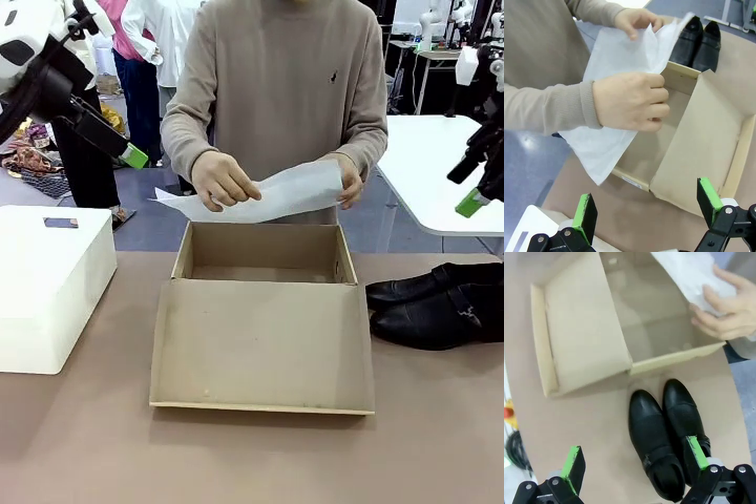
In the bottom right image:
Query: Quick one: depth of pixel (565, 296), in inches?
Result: 17.0 in
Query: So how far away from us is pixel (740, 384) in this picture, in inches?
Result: 55.0 in
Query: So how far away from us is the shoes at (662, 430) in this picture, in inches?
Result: 15.5 in
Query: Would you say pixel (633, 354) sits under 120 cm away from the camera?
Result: yes
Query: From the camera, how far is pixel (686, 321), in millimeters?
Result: 497 mm
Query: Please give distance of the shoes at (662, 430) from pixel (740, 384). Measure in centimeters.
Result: 131.0 cm
